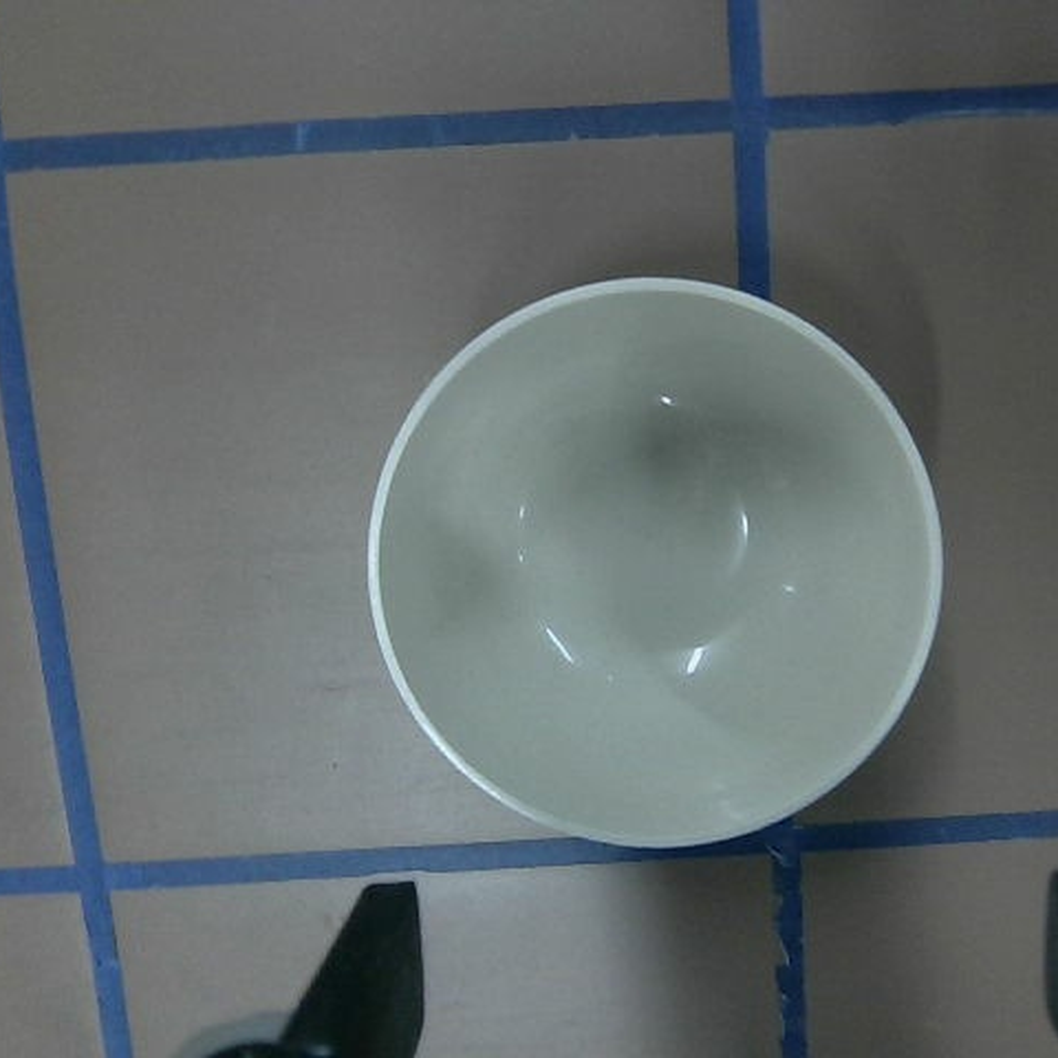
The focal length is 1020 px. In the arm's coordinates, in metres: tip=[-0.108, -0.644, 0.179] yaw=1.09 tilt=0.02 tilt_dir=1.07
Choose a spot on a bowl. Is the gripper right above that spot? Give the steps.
Bowl: at (655, 563)
Spot straight below the gripper: (679, 642)
Offset right in the picture ≈ -0.007 m
Offset up in the picture ≈ 0.027 m
Picture right, in the arm's axes = (cos(yaw), sin(yaw)) = (cos(1.09), sin(1.09)) = (0.462, 0.887)
Picture up, in the arm's axes = (-sin(yaw), cos(yaw)) = (-0.887, 0.462)
Move = offset right × picture right + offset up × picture up = -0.007 × (0.462, 0.887) + 0.027 × (-0.887, 0.462) = (-0.027, 0.006) m
Goal = tip + move = (-0.108, -0.644) + (-0.027, 0.006) = (-0.135, -0.638) m
Distance to move = √((-0.027)² + 0.006²) = 0.028 m
Lined up (within 0.02 m)? 0.028 ≥ 0.02, so no
